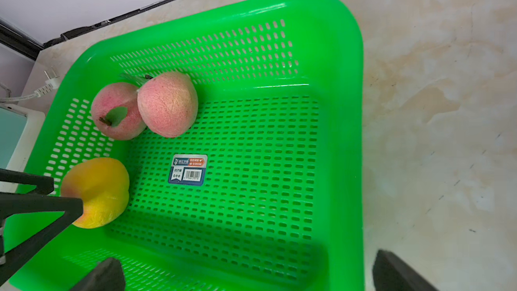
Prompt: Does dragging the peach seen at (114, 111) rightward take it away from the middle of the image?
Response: no

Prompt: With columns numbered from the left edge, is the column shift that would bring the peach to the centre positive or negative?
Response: positive

